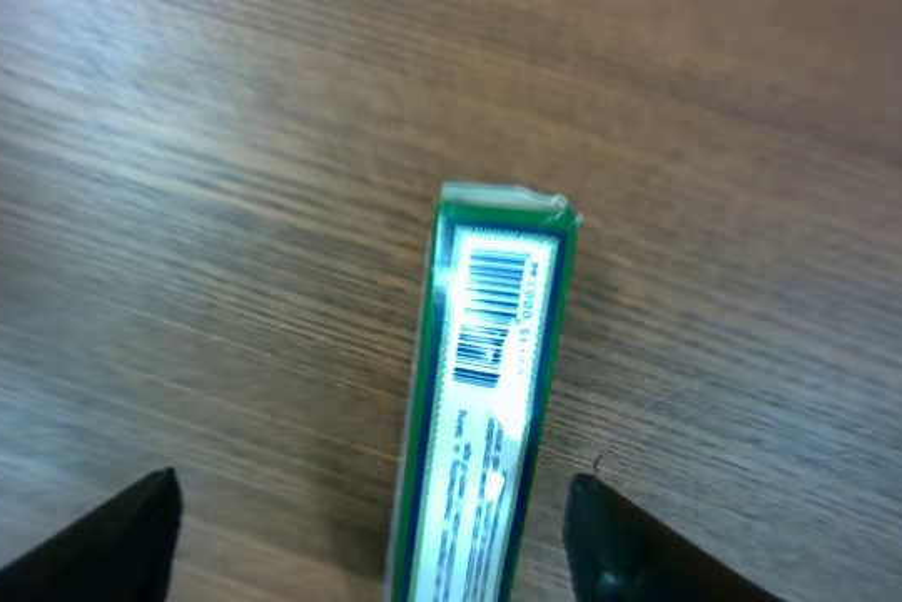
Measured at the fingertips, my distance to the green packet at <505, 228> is 52 mm.
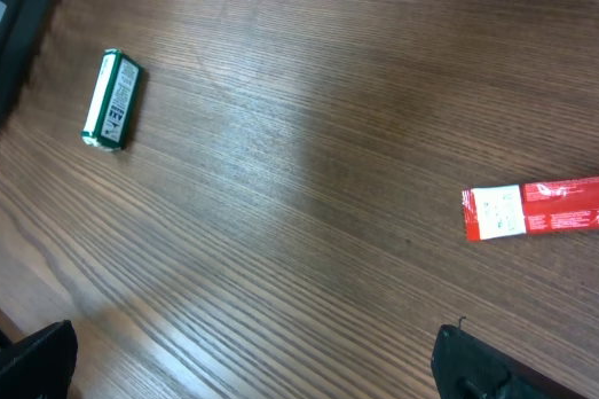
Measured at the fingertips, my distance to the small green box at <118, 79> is 355 mm.
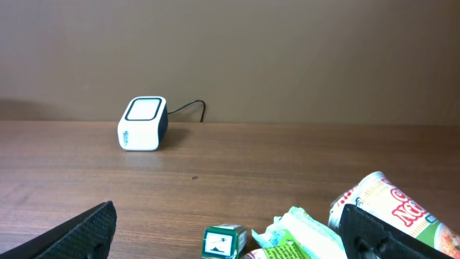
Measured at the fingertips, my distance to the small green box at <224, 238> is 129 mm.
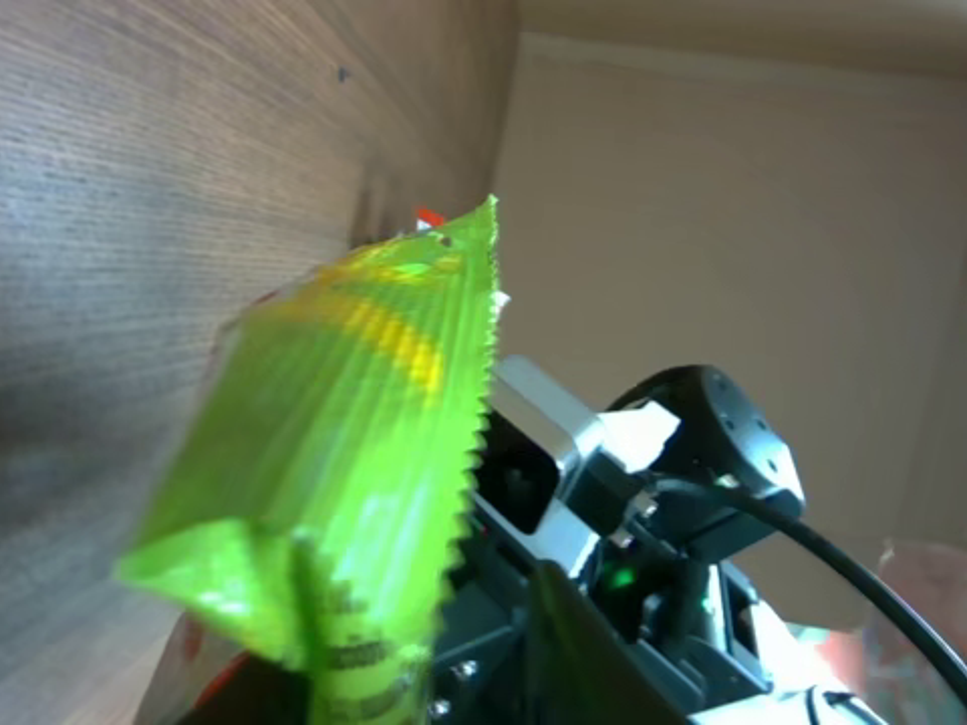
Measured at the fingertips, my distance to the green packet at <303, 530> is 37 mm.
